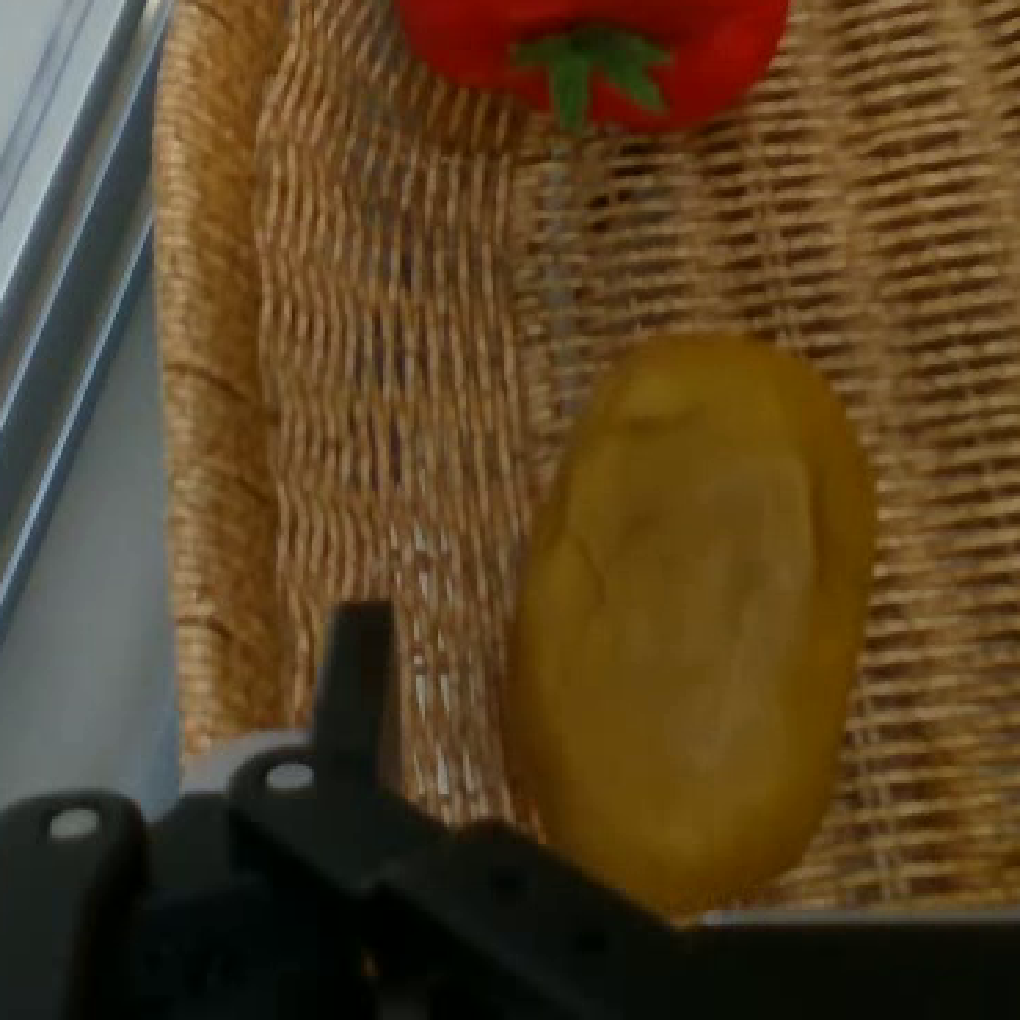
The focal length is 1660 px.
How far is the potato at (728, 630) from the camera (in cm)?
24.9
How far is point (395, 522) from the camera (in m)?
0.31
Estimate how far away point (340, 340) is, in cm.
31.6
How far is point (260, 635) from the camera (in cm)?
27.1
